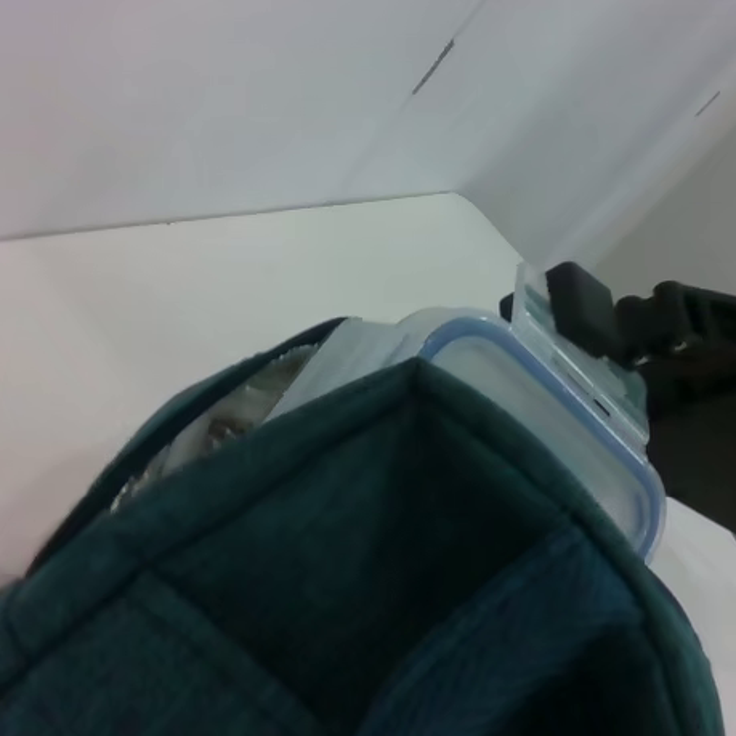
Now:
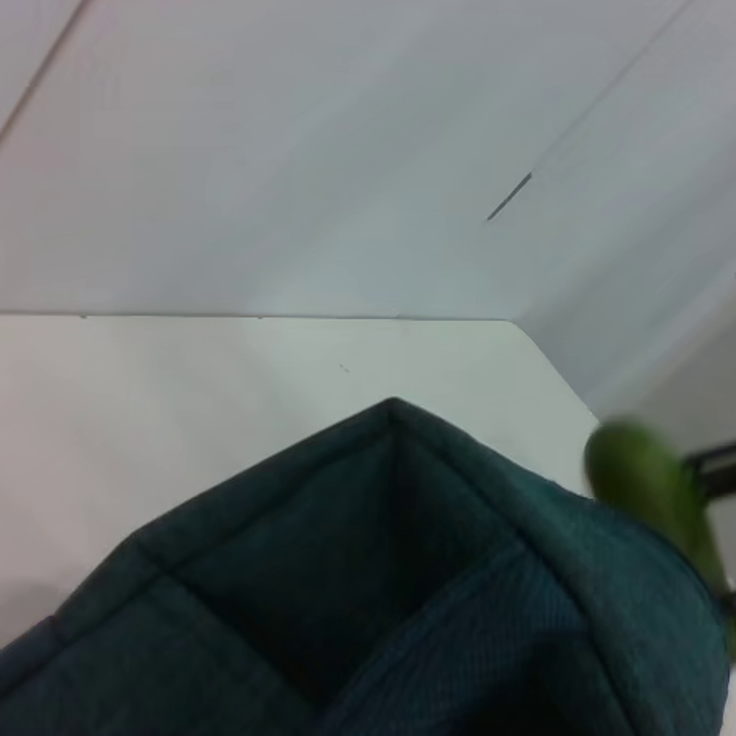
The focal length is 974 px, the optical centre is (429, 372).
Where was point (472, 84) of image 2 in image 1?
out of view
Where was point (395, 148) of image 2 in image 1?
[292, 33]
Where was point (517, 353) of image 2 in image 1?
[459, 226]
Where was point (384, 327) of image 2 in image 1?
[312, 216]
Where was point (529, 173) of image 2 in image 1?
[450, 42]
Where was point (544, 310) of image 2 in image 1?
[487, 177]
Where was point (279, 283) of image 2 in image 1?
[187, 185]
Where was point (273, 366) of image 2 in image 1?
[190, 274]
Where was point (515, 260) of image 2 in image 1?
[447, 132]
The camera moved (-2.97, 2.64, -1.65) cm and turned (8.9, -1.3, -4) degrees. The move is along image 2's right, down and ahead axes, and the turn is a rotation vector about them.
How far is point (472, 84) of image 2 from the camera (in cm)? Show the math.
Match in image 1: out of view, so can't triangulate
Estimated depth ~ 51.9 cm
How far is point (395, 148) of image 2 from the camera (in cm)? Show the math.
Match in image 1: (292, 33)
Lens distortion: small
With the camera's turn undone = (292, 33) rotated by (-8.9, 1.3, 4) degrees = (337, 188)
Shift in x = 337 - 395 = -58 px
Pixels from centre = 337 - 429 = -92 px
Depth = (focal length * move right - pixels from centre * move ahead) / shift = (974 * (-2.97) - (-92) * (-1.65)) / (-58) = (-2892.78 - 151.8) / (-58) = -3044.58 / (-58) = 52.5 cm
